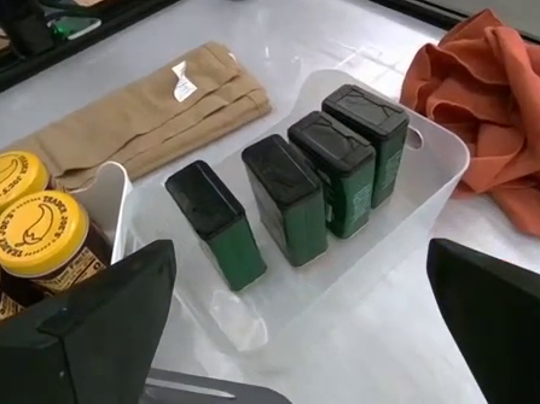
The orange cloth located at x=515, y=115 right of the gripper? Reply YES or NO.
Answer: YES
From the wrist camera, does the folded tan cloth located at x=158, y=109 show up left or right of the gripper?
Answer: left
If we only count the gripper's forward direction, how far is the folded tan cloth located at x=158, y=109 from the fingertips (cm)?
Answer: around 33.6 cm
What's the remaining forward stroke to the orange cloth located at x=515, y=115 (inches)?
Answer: around 8.3 in
